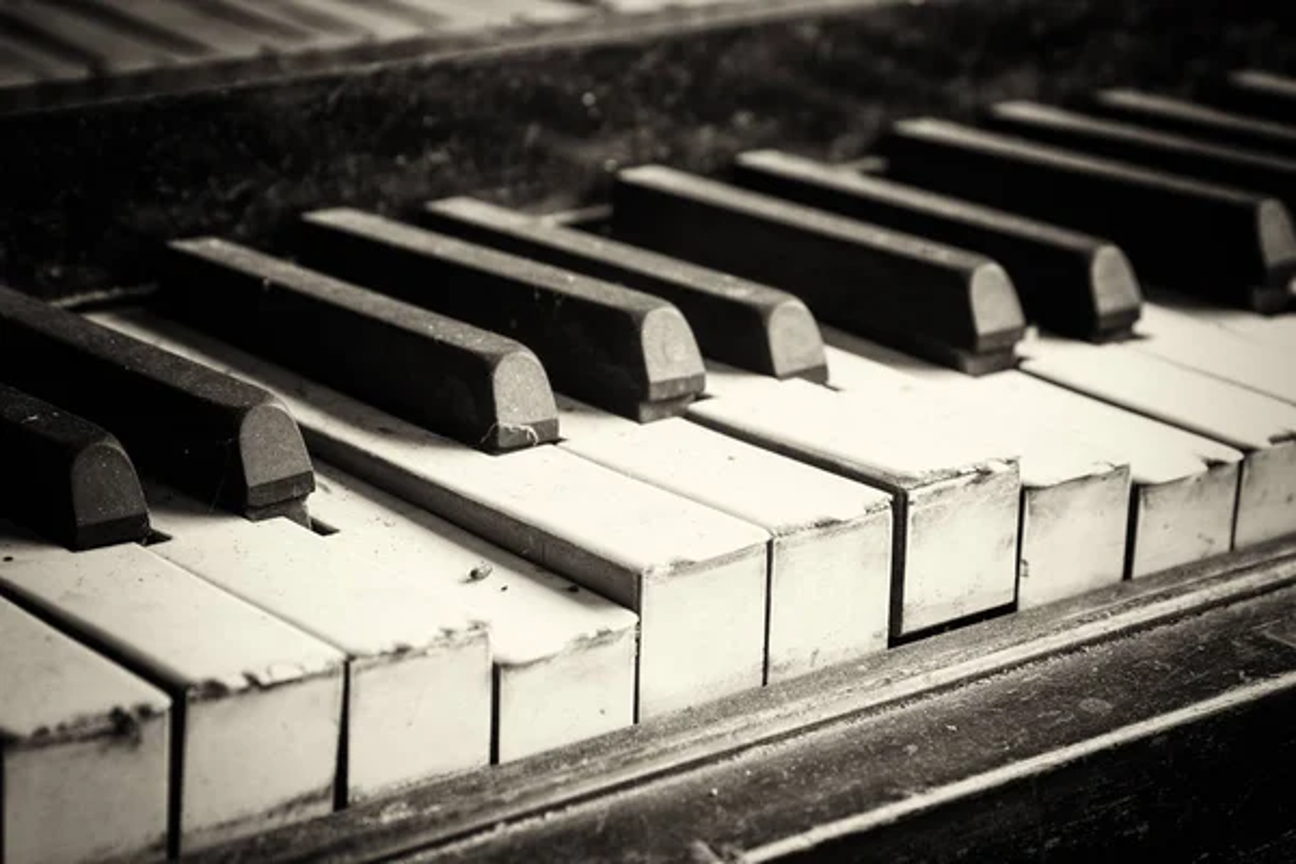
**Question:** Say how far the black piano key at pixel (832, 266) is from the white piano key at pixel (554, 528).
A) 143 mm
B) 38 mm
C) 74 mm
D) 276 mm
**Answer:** A) 143 mm

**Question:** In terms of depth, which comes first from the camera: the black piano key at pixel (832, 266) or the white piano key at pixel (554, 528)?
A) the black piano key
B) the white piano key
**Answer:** B) the white piano key

